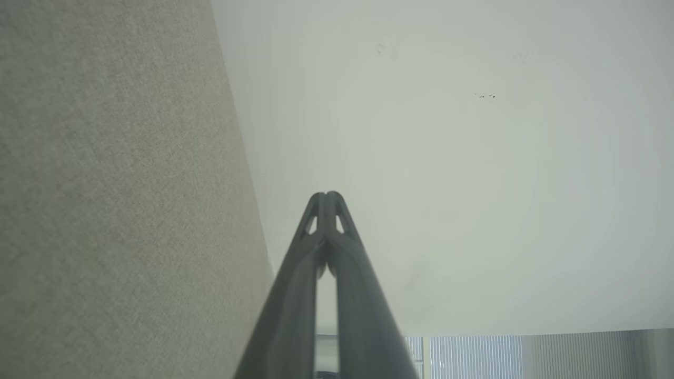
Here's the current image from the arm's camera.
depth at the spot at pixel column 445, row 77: 20.8 inches
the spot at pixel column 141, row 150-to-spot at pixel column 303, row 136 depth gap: 18.2 inches
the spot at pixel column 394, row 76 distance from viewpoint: 21.5 inches
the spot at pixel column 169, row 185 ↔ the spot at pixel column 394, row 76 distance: 18.9 inches
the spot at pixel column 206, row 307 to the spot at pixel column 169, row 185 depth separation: 2.2 inches
